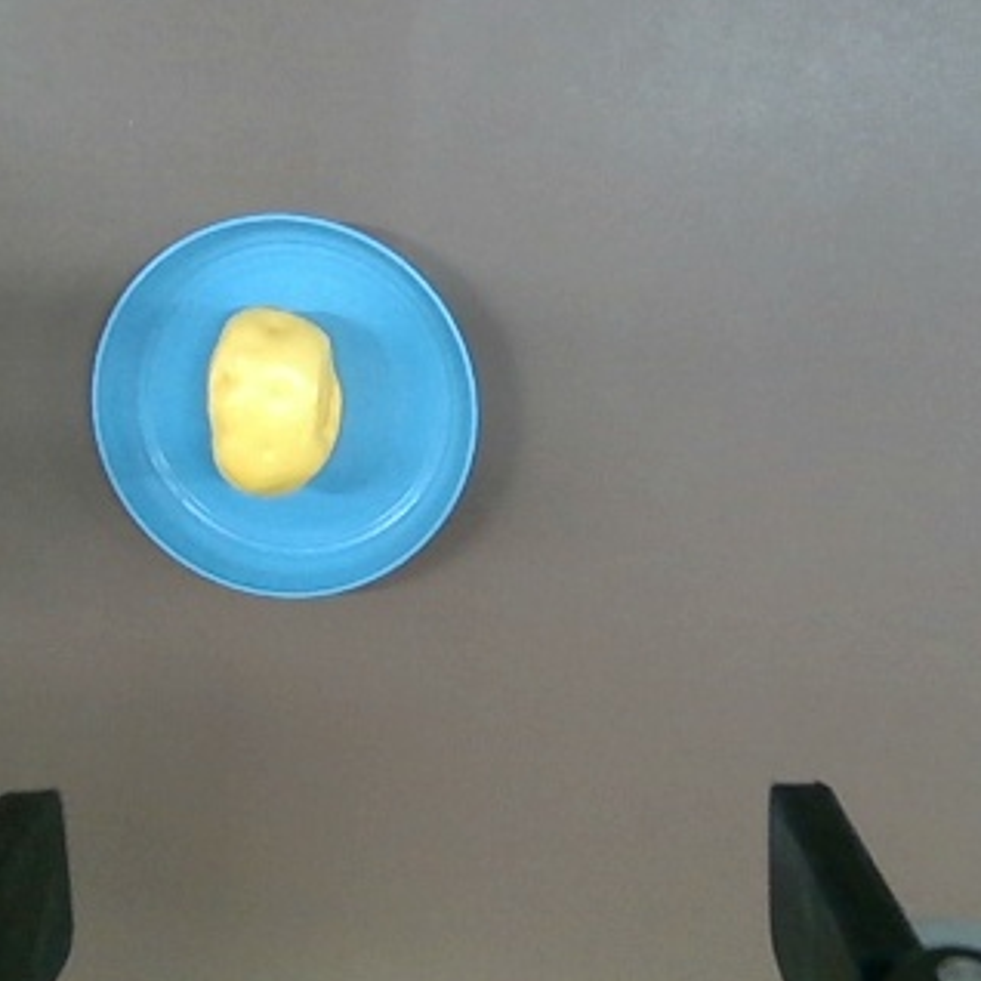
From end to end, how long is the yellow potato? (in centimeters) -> 9.0 centimetres
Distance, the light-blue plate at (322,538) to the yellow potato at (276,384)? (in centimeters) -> 10.6 centimetres
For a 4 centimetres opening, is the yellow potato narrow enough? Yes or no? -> No
